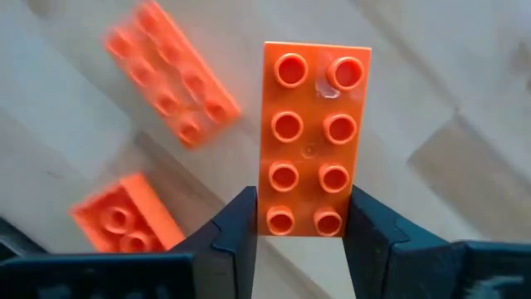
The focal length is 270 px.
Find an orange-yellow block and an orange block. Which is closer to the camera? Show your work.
Orange-yellow block: pixel (150, 48), depth ≈ 11.7 cm
Orange block: pixel (316, 74), depth ≈ 8.2 cm
Comparison: 8.2 < 11.7
Closer: orange block
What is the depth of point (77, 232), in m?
0.152
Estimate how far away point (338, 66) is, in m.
0.081
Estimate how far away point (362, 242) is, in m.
0.074
